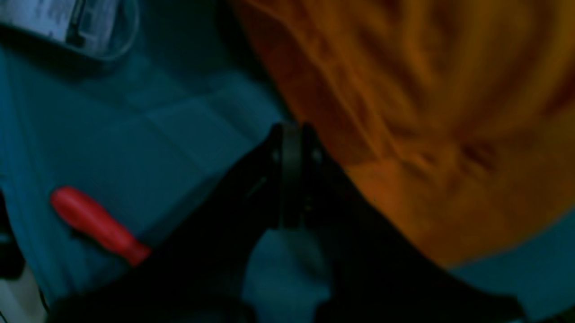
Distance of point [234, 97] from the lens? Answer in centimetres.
14.7 centimetres
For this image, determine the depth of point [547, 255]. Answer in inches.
4.9 inches
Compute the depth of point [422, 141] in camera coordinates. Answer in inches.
5.1 inches
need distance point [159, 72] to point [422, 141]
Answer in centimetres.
16.3 centimetres
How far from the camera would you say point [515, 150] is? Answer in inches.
4.8 inches
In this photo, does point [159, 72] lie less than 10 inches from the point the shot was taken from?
yep
